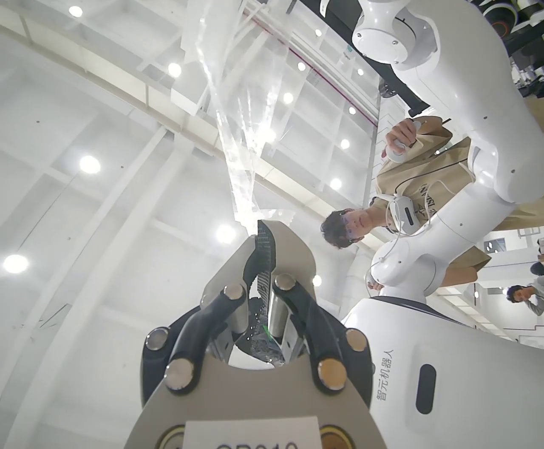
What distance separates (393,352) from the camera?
1.012 feet

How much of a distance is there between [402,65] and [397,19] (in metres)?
0.06

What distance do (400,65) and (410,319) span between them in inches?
14.85

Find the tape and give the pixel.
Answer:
[238,148]

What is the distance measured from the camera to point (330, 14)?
462mm

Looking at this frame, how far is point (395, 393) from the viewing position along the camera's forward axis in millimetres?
279

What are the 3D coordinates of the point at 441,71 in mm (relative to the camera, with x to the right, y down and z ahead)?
(215, -189, 219)

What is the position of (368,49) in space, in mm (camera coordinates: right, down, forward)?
(139, -234, 246)

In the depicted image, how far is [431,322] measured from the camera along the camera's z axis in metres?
0.31

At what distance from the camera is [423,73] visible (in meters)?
0.23

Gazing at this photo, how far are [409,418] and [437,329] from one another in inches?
5.13

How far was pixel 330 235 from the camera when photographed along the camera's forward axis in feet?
3.00

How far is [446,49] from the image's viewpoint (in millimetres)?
203

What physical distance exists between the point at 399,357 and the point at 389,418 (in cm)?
8.0

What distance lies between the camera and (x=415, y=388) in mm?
273
